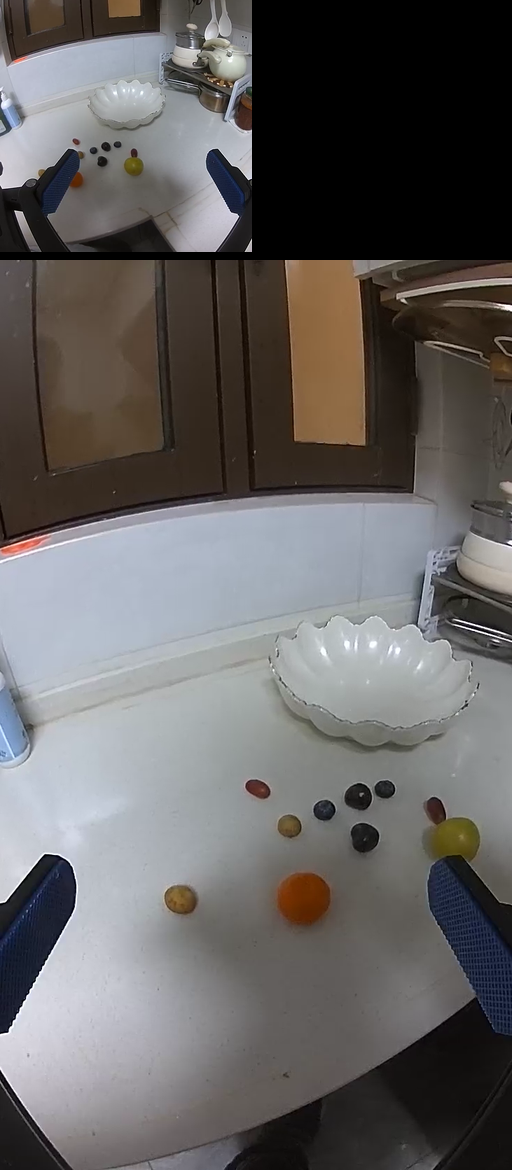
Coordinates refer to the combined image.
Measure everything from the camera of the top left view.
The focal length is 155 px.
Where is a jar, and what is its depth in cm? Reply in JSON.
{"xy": [250, 108], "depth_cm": 43.1}
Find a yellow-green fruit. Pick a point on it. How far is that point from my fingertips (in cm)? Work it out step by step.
Where the fingertips would meet: pixel (144, 146), depth ≈ 12.9 cm
Yellow-green fruit: pixel (133, 165), depth ≈ 34.8 cm
Forward = object depth - fingertip depth = 34.8 - 12.9 = 21.9 cm
Right of the fingertips ≈ -2.4 cm
Down from the fingertips ≈ 11.1 cm
Distance = sqrt(forward^2 + right^2 + down^2) = sqrt(21.9^2 + (-2.4)^2 + 11.1^2) = 24.7 cm
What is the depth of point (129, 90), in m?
0.665
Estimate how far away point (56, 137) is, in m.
0.471
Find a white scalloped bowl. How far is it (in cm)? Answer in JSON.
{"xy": [127, 104], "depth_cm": 62.9}
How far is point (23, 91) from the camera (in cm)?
53.0
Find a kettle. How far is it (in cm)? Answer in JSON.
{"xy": [227, 63], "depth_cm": 47.7}
